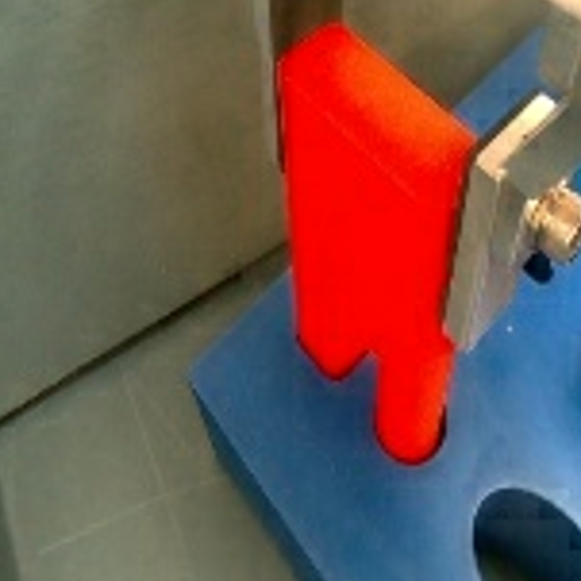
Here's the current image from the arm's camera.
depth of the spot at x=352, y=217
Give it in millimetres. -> 132 millimetres
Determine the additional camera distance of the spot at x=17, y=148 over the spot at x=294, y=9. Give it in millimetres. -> 99 millimetres
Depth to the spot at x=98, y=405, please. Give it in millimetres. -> 249 millimetres
